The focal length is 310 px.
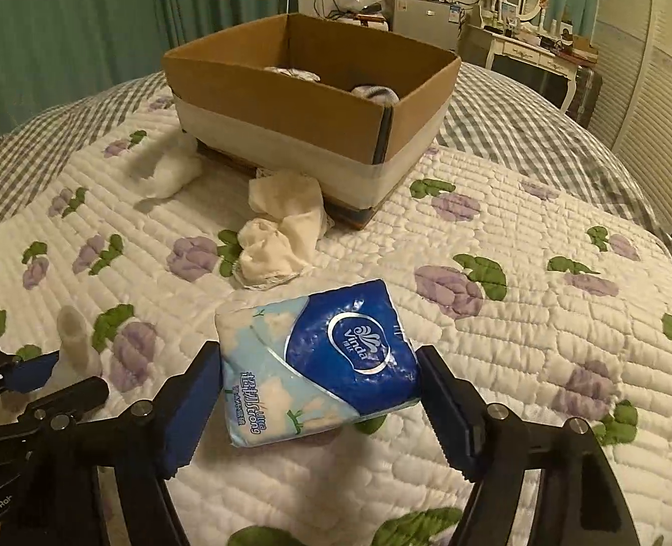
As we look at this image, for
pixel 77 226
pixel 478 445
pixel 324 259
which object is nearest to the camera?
pixel 478 445

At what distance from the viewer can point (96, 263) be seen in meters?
0.206

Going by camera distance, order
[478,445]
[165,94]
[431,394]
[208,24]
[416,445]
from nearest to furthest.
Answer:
[478,445] < [431,394] < [416,445] < [165,94] < [208,24]

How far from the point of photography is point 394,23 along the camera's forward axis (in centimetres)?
123.7

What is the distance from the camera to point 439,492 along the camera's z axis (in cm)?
11.9

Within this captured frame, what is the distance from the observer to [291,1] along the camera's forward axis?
1.376 metres

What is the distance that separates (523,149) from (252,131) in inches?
12.79

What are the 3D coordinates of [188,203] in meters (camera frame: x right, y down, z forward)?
(-0.128, -0.061, 0.243)

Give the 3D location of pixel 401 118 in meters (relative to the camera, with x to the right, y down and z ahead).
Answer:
(0.040, -0.092, 0.165)

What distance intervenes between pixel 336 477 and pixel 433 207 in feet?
0.740

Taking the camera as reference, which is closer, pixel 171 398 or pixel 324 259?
pixel 171 398

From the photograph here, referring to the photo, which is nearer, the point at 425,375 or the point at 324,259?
the point at 425,375

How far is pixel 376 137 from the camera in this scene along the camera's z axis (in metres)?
0.165

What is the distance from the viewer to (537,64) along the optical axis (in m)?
1.278

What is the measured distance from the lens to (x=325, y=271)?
20.4cm

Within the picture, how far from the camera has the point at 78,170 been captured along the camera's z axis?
0.280 m

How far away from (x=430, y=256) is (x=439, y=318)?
0.056 meters

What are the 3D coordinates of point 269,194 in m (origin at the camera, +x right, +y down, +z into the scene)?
(-0.046, -0.054, 0.205)

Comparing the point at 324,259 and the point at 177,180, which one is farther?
the point at 177,180

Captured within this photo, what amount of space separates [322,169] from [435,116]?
0.127m

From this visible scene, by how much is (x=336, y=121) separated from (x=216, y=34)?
0.194 metres

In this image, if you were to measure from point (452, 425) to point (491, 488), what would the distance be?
2.9cm

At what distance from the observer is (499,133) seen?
32.9 cm
